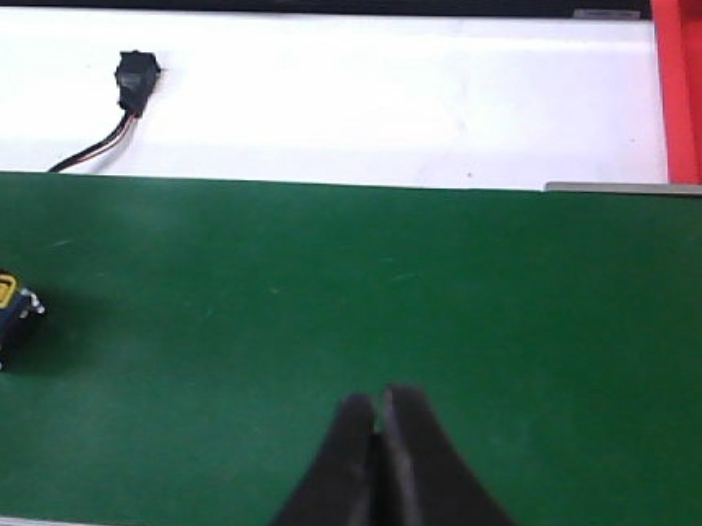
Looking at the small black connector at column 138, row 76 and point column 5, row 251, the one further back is the small black connector at column 138, row 76.
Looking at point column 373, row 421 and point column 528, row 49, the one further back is point column 528, row 49.
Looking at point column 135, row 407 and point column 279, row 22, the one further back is point column 279, row 22.
